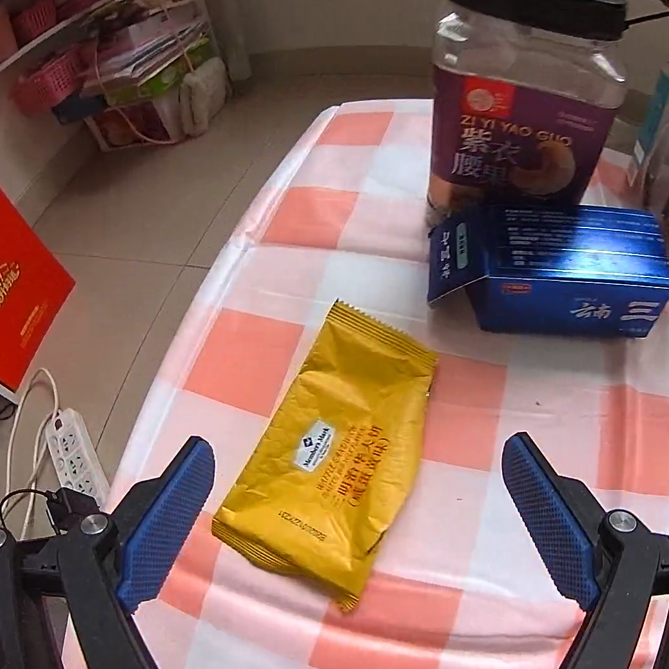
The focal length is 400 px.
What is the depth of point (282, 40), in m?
0.885
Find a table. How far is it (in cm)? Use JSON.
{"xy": [657, 423], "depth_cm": 16.8}
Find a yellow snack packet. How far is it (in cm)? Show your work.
Position in the image: (340, 450)
Opposite edges: (270, 418), (410, 490)
Size in pixels = sqrt((410 - 270)^2 + (490 - 418)^2) = 157 px
True size ≈ 7.0 cm
Distance = focal length * true size / size in pixels = 400 * 7.0 / 157 = 17.8 cm
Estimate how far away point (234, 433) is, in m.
0.191
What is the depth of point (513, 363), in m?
0.196
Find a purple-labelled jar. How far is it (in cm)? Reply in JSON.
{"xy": [522, 96], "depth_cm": 14.4}
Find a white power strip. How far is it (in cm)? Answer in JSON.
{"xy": [74, 457], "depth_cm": 42.9}
